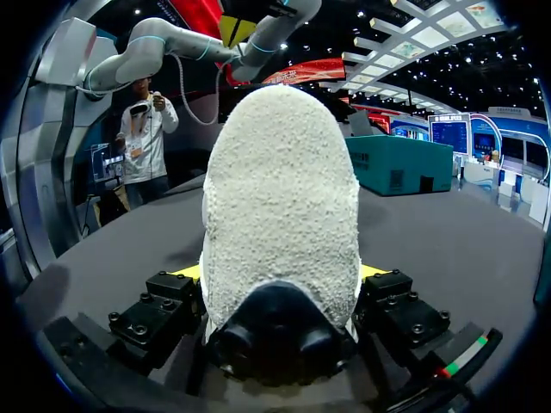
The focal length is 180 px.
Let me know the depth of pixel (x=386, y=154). About 34.8 cm
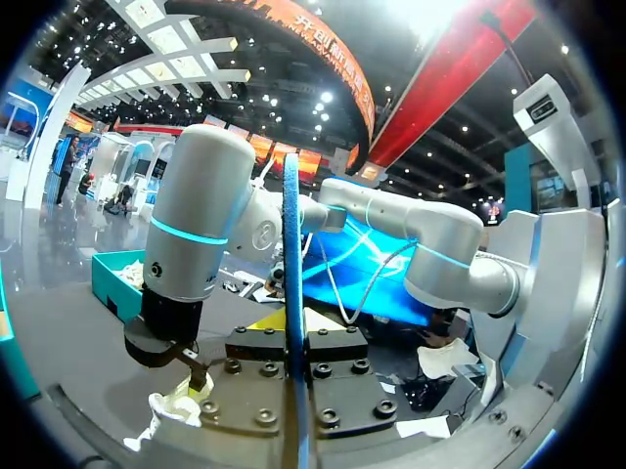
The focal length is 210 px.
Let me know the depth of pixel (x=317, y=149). About 663.7 cm
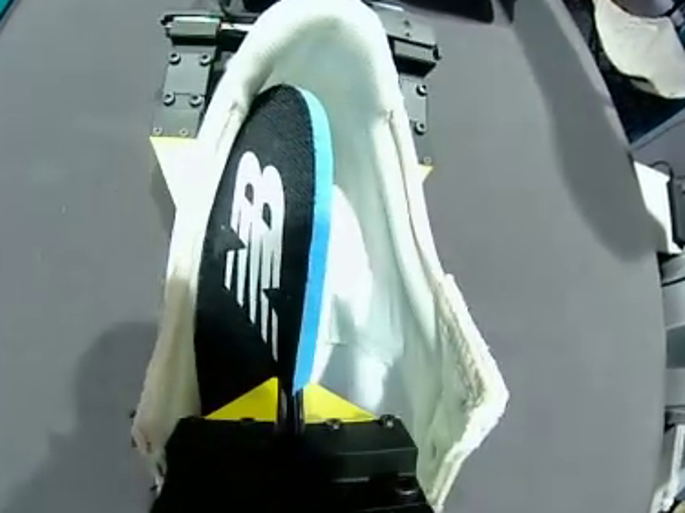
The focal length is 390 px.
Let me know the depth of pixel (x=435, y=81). About 25.7 cm
